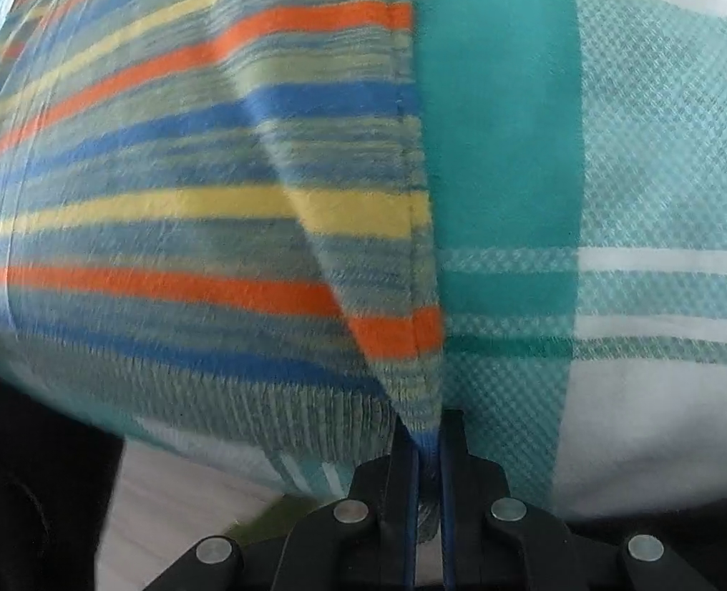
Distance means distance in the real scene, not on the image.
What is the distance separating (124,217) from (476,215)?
98 millimetres

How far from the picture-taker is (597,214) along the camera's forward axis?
0.081 meters

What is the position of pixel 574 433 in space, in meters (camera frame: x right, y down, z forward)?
(0.048, 0.032, 0.089)

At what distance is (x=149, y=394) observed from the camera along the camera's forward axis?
120 mm

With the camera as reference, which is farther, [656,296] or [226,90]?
[226,90]

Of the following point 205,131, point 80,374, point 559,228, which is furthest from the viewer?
point 80,374

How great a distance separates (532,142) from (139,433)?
143 mm

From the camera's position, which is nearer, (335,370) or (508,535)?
(508,535)

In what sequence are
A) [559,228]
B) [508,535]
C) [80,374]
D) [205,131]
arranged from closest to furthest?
[508,535], [559,228], [205,131], [80,374]

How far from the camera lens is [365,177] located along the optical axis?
9.1cm

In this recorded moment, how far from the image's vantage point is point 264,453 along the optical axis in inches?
4.42

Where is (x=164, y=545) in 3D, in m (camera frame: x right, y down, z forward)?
(-0.470, 0.551, 0.806)

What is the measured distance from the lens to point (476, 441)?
0.323 ft

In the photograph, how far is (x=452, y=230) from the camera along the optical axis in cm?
9.2

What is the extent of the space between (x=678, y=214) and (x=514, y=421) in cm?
5.9

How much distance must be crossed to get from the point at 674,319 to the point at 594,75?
55 mm

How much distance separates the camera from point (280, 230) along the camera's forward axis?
10.0cm

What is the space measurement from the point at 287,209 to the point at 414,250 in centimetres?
3.1

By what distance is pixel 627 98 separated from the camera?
2.91 inches

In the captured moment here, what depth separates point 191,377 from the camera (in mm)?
114

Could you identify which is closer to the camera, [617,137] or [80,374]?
[617,137]

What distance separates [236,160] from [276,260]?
0.028 metres

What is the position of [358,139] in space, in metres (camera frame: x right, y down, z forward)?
(-0.002, -0.033, 0.091)
